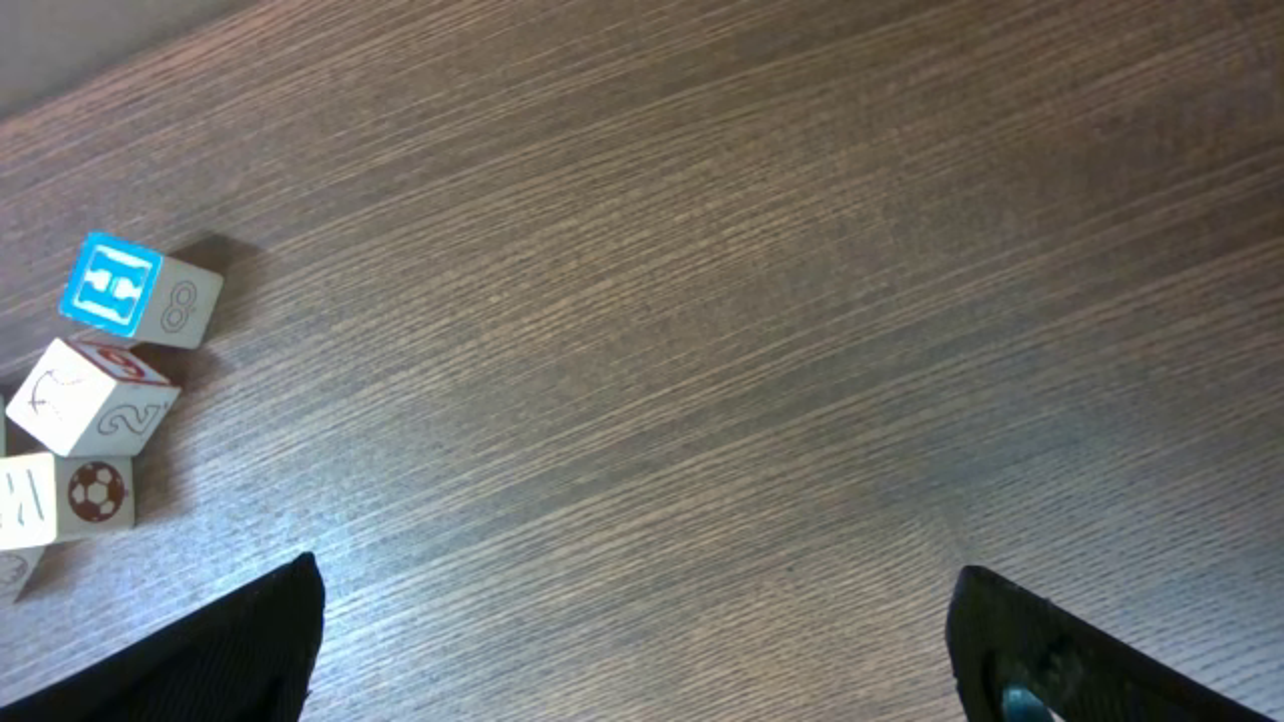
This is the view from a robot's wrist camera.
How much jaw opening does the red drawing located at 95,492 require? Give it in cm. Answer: 1.9 cm
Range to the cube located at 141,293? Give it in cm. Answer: 21.6 cm
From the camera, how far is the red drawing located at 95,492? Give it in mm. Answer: 223 mm
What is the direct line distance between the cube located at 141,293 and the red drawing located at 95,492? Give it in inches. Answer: 2.8 in
